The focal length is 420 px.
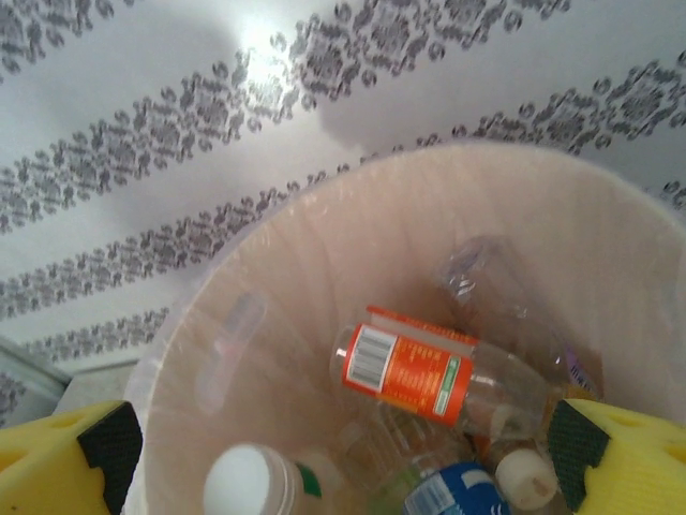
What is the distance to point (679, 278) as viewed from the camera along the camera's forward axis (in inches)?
6.32

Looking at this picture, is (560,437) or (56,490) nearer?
(56,490)

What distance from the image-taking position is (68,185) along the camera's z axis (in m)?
0.48

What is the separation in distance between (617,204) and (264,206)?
36.0 cm

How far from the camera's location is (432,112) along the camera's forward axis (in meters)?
0.38

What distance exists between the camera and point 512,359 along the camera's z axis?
0.870 ft

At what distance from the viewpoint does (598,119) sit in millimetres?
370

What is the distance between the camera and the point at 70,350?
0.75 m

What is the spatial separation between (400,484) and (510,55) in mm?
334

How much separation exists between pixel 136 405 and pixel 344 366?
12.1cm

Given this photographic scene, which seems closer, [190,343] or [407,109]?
[190,343]

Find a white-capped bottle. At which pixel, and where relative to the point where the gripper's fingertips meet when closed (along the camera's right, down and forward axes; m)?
(247, 483), offset (-0.045, 0.066, 0.098)

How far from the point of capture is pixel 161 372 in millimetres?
234

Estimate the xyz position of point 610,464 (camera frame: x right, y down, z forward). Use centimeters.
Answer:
(4.8, 3.6, 7.4)

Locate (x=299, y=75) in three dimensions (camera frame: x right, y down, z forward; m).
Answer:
(-0.038, -0.163, 0.367)

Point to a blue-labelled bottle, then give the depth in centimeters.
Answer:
[450, 499], 24.4 centimeters

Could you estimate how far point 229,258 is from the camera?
283 mm

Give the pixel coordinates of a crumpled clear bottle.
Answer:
(488, 284)

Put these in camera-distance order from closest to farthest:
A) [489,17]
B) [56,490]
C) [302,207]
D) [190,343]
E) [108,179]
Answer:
[56,490] → [190,343] → [302,207] → [489,17] → [108,179]

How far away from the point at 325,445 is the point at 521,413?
0.548ft

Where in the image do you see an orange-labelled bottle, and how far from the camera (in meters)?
(409,376), 0.256 meters
